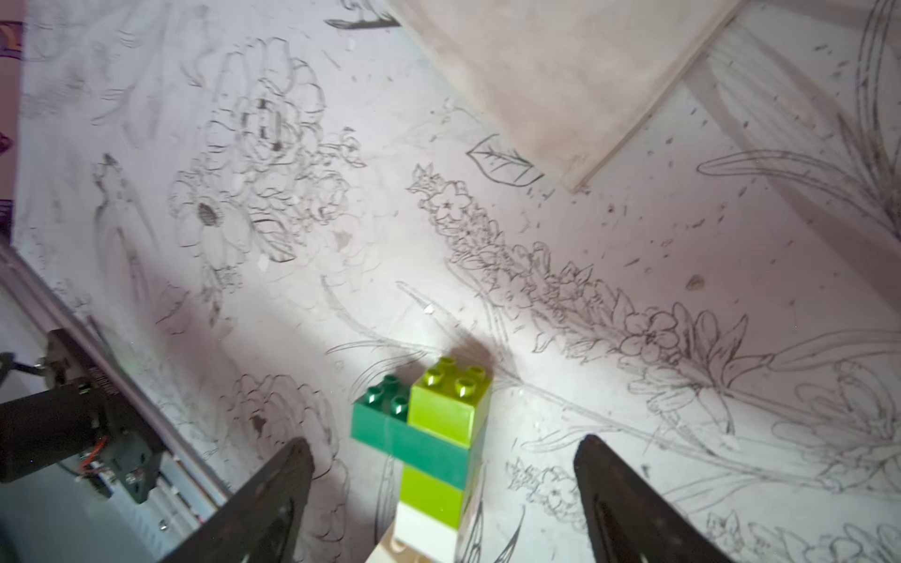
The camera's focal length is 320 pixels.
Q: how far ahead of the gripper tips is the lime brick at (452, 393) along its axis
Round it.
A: Approx. 4 centimeters.
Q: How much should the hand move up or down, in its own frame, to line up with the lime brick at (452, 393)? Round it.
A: Down: 2 centimeters.
